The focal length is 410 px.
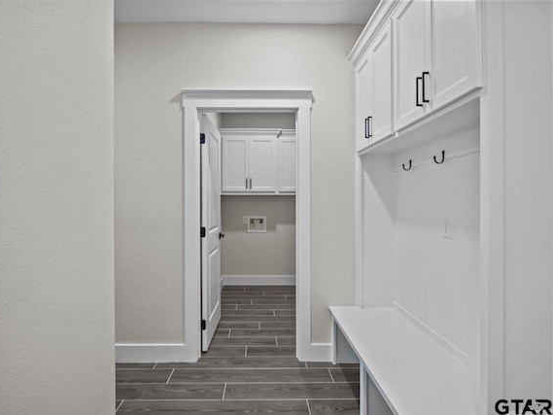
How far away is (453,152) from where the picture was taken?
199cm

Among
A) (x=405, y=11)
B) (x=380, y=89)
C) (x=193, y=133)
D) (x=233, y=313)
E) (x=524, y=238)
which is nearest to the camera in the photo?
(x=524, y=238)

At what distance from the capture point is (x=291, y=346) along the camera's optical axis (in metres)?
3.43

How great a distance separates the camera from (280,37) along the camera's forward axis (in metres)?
3.16

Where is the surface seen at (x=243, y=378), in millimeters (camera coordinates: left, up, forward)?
(228, -1176, 2813)

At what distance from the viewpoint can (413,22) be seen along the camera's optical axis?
193 centimetres

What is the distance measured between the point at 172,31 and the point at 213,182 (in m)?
1.31

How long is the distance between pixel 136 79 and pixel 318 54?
1404 millimetres

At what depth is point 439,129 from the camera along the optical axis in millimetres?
1932

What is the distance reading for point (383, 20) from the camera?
2325 millimetres

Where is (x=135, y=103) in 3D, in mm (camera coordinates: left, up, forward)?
(1076, 794, 3103)

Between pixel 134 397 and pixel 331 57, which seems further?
pixel 331 57

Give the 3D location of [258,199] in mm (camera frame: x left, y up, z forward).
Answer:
(267, 111, 5866)

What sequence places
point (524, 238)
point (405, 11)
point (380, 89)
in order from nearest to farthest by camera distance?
1. point (524, 238)
2. point (405, 11)
3. point (380, 89)

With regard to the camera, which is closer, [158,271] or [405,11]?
[405,11]

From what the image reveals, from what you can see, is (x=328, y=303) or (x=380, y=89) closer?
(x=380, y=89)

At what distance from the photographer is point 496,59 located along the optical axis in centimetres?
131

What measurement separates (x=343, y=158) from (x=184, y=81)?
1.36 metres

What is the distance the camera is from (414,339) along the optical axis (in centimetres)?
227

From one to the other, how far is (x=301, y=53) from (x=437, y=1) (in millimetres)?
1606

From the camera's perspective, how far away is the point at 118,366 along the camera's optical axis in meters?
3.06

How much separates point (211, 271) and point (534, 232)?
269 cm

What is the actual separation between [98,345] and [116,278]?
185cm
